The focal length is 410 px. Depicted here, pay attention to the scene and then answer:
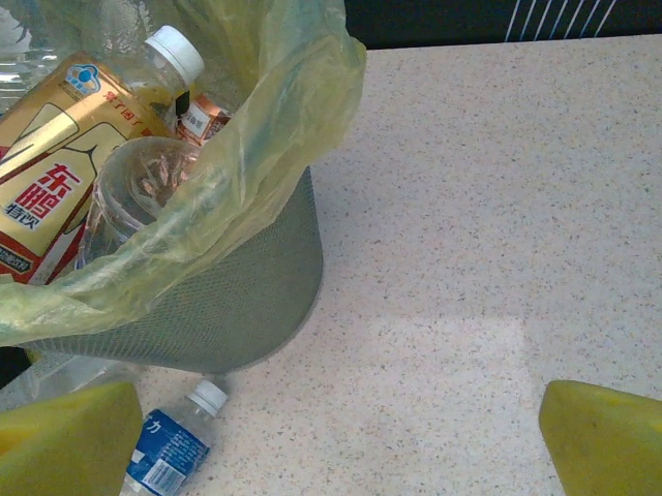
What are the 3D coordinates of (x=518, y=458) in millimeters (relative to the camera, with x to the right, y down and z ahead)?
(156, 173, 336)

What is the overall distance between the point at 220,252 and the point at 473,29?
508mm

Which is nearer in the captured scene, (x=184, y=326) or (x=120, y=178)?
(x=120, y=178)

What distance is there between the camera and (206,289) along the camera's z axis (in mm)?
193

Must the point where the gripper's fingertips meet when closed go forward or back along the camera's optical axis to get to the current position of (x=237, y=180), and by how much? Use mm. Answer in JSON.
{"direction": "forward", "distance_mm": 33}

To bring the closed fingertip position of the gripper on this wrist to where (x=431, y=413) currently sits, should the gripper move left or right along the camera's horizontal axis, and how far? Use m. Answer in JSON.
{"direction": "right", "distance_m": 0.086}

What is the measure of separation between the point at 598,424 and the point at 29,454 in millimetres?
97

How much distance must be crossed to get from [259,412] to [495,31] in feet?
1.742

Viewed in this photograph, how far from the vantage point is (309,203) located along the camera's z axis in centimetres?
29.3

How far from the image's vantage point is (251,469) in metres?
0.353

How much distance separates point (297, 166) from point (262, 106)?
0.041 meters

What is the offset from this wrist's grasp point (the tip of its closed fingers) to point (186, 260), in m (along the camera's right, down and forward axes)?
(-0.050, -0.032, 0.042)

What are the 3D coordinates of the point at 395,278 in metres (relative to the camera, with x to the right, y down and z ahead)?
(0.064, 0.027, 0.409)

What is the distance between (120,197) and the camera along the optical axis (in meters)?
0.164

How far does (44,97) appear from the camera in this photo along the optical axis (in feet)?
0.616

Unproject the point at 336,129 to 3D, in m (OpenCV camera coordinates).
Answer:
(0.002, -0.052, 0.171)

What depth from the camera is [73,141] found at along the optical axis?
19.1 cm

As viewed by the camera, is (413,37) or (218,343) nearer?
(218,343)

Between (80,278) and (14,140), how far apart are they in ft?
0.341

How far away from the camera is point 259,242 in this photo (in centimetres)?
20.3

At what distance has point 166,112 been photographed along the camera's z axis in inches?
9.24

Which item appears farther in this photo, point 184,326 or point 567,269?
point 567,269

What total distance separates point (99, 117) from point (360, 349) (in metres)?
0.284

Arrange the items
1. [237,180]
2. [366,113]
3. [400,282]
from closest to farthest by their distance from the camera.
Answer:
[237,180], [400,282], [366,113]

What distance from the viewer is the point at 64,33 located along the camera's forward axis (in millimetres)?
258

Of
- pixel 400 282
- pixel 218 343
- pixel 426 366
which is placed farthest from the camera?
pixel 400 282

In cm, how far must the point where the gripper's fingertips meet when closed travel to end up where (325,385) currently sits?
29.6
